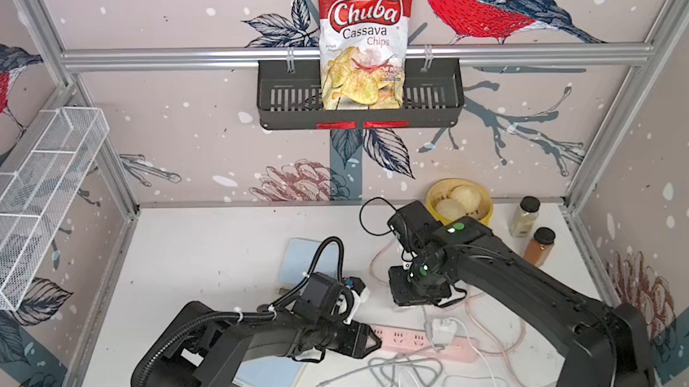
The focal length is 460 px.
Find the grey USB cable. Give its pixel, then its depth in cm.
(415, 377), 92.0 cm
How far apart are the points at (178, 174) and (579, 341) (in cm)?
102.1
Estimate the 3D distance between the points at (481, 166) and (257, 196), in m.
0.60
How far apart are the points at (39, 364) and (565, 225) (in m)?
1.24
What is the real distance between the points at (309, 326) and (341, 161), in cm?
58.1
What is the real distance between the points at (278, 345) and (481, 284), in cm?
29.7
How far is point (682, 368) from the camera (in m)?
0.91
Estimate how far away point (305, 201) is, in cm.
127.9
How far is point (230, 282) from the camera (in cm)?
107.5
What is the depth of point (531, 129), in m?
1.14
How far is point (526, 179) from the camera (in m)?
1.23
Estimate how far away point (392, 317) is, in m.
1.01
